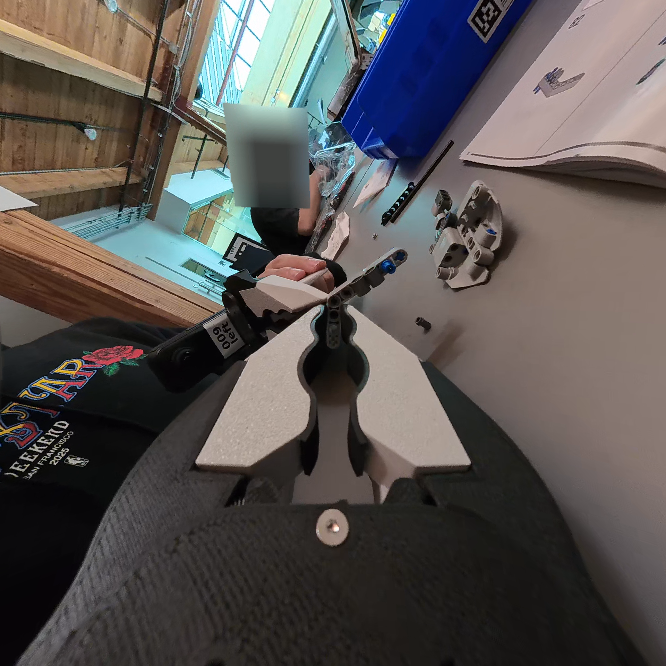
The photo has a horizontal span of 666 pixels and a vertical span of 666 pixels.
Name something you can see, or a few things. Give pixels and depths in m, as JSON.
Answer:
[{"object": "black axle", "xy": [419, 182], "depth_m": 0.310}, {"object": "blue bin", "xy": [414, 79], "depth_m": 0.298}, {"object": "grey lego sub-assembly", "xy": [466, 234], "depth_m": 0.174}, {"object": "open instruction booklet", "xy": [576, 126], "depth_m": 0.138}, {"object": "small black pin", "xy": [423, 322], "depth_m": 0.180}, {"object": "grey table", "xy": [540, 360], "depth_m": 0.112}]

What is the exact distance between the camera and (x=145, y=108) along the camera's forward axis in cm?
415.4

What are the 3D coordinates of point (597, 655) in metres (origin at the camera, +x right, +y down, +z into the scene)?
(0.036, 0.044, 0.038)

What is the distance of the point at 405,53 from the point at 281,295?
0.299m

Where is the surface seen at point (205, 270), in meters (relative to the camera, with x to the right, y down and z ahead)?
(-2.203, -1.079, 4.815)

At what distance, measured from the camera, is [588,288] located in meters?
0.108

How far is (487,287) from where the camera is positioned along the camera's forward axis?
0.509ft

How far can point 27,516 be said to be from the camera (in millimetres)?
203

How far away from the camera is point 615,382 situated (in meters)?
0.088

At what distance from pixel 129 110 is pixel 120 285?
5.042m

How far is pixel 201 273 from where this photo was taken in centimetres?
466.1

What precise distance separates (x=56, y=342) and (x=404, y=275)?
0.407 meters

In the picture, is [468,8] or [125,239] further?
[125,239]

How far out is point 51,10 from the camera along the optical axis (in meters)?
2.531

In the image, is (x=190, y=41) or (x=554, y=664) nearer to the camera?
(x=554, y=664)

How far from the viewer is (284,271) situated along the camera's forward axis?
235 millimetres

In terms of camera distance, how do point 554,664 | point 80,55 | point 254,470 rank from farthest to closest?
point 80,55 > point 254,470 > point 554,664

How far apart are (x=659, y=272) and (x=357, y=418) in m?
0.110
